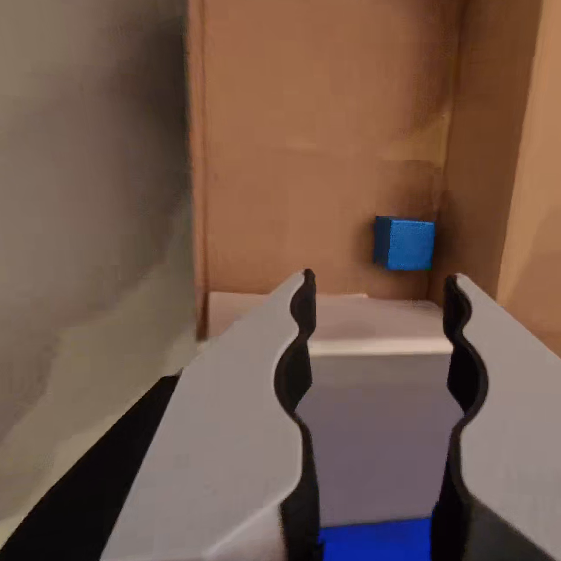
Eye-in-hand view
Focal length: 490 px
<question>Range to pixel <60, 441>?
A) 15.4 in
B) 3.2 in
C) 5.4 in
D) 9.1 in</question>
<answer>D</answer>
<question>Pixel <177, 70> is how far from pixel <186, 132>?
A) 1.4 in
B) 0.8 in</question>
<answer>B</answer>
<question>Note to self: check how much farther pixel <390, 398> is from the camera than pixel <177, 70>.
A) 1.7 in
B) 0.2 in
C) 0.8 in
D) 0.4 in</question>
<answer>A</answer>
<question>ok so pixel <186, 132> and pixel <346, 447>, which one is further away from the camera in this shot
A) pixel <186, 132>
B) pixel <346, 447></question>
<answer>B</answer>
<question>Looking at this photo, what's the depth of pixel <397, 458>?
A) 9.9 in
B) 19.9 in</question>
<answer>A</answer>
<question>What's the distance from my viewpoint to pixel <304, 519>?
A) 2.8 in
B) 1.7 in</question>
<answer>A</answer>
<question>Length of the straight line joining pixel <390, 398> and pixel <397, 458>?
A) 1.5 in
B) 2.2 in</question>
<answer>A</answer>
